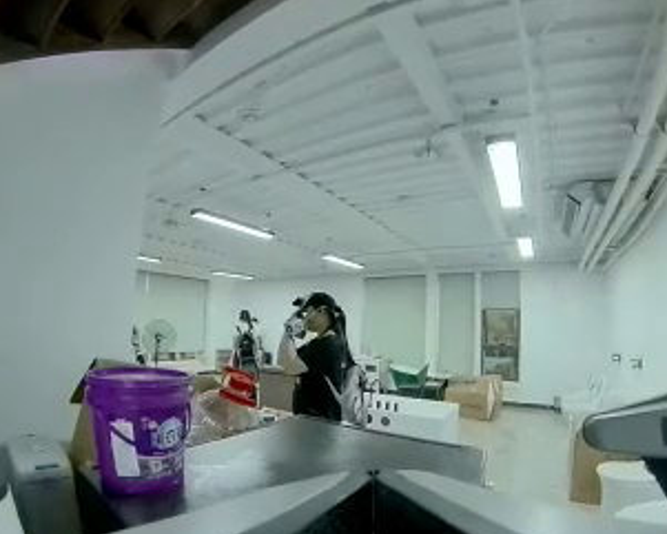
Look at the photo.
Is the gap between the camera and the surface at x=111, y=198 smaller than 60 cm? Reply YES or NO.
NO
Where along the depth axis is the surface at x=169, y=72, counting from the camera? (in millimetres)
1606
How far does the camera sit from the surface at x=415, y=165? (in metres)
2.998
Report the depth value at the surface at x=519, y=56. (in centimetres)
159.4
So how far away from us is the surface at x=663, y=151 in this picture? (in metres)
1.599
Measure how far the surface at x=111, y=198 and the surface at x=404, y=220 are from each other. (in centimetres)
363.6
